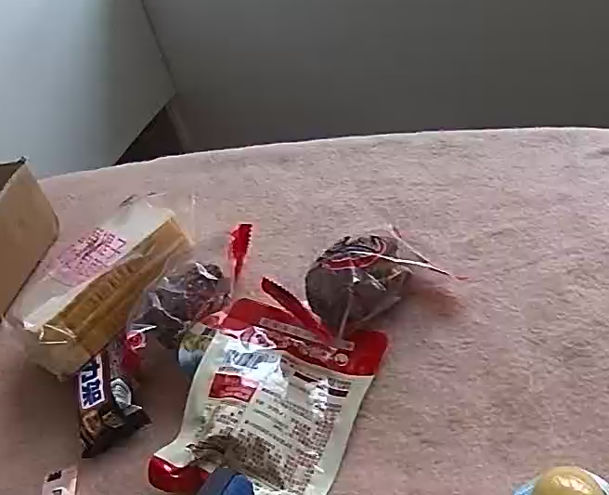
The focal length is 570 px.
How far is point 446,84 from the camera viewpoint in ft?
2.586

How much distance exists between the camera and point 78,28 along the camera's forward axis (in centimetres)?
72.1

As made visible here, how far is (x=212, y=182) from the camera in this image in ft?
1.302

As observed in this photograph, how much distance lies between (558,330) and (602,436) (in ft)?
0.178

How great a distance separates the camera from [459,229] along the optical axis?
0.288 meters

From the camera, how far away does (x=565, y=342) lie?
217 millimetres

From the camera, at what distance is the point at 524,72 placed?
0.735 metres

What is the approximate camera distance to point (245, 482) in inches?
4.30

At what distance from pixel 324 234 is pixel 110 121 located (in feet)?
1.962

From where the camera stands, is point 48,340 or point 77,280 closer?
point 48,340

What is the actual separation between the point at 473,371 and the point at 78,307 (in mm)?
190

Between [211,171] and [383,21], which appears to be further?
[383,21]

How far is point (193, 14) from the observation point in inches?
32.65

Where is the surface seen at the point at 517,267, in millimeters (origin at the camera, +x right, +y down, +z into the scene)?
(100, 8, 257)

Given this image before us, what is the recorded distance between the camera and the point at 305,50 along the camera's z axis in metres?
0.822

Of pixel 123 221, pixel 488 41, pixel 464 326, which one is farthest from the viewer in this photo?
pixel 488 41

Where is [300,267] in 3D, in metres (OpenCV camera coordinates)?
(-0.002, 0.011, 0.302)

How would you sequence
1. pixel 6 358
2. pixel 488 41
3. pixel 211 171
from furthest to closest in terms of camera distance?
1. pixel 488 41
2. pixel 211 171
3. pixel 6 358

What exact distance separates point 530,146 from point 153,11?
28.38 inches

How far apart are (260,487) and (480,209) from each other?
0.593 feet

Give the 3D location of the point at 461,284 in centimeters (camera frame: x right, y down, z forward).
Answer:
(7.3, 1.7, 26.0)

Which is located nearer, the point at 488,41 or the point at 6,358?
the point at 6,358

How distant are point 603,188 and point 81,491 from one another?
0.308 metres
